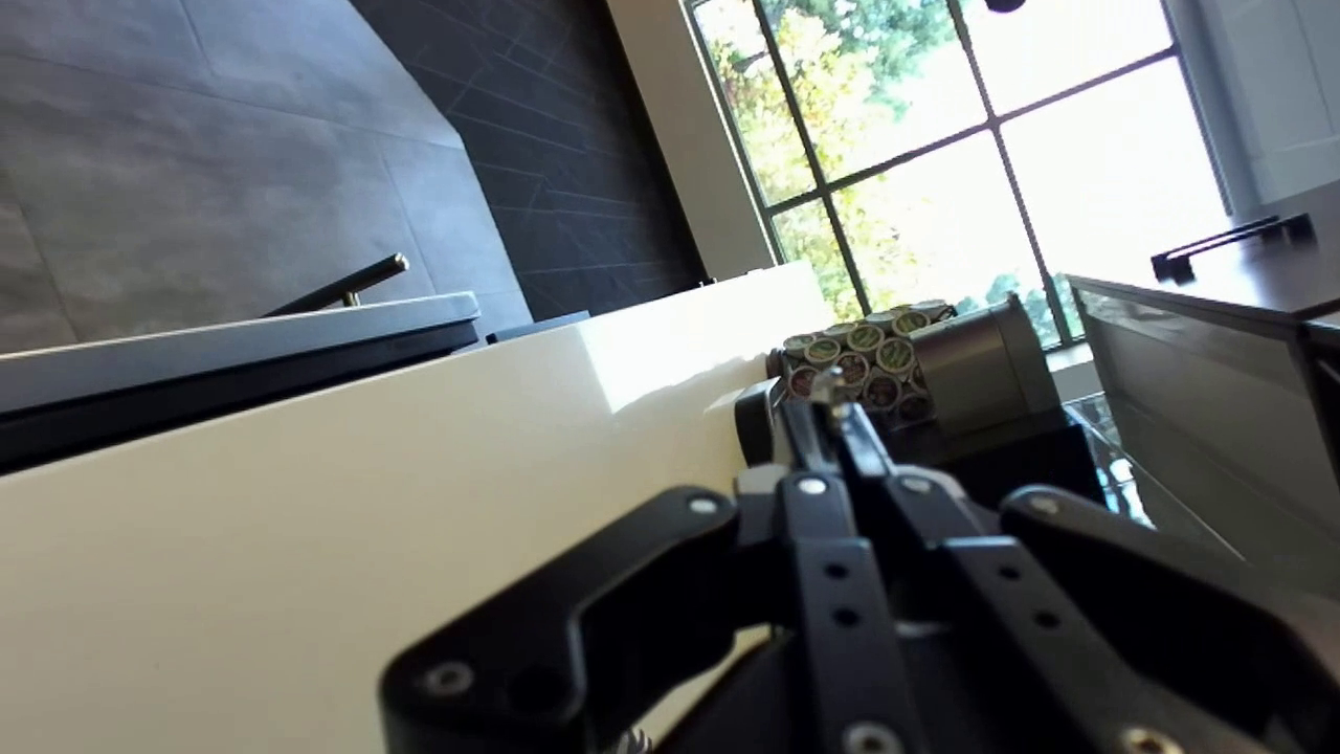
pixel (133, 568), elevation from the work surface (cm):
0.0
